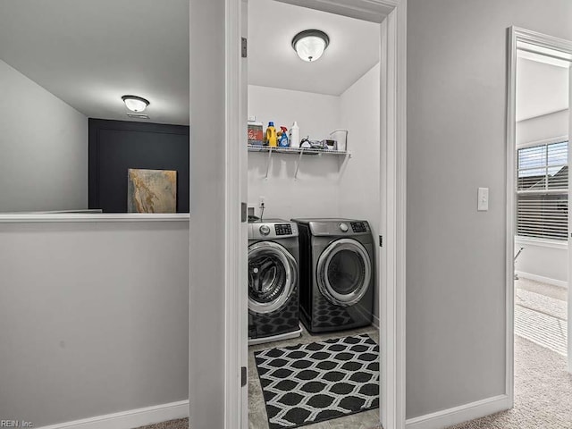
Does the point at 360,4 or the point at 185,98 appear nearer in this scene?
the point at 360,4

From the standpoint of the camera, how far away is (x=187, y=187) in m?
2.01

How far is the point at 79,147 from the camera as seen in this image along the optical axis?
82.4 inches

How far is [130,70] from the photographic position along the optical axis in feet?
6.50

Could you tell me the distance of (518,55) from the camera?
69.0 inches

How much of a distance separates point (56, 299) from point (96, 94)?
1.47m

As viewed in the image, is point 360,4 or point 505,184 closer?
point 360,4

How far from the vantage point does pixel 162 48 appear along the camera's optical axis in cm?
183

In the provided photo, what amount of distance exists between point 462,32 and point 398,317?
1.54m

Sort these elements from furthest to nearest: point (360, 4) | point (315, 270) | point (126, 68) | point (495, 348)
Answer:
1. point (315, 270)
2. point (126, 68)
3. point (495, 348)
4. point (360, 4)

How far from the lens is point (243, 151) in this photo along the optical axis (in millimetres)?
1242

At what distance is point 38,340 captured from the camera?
4.58 feet

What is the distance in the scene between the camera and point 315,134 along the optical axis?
340 cm

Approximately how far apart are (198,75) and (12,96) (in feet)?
5.23

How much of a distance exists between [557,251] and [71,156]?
6.08 m

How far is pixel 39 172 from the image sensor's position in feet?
6.46

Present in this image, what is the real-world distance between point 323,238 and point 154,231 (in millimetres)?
1459

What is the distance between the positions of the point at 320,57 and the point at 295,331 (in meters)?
2.45

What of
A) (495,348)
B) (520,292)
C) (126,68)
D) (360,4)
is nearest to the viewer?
(360,4)

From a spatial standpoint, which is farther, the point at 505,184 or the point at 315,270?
the point at 315,270

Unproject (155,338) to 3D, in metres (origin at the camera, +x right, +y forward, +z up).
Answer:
(-0.70, 1.54, -0.66)

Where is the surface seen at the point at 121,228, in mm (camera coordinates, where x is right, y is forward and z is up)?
(-857, 1490, -72)

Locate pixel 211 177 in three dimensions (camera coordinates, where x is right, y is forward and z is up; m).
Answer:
(-0.32, 1.23, 0.16)
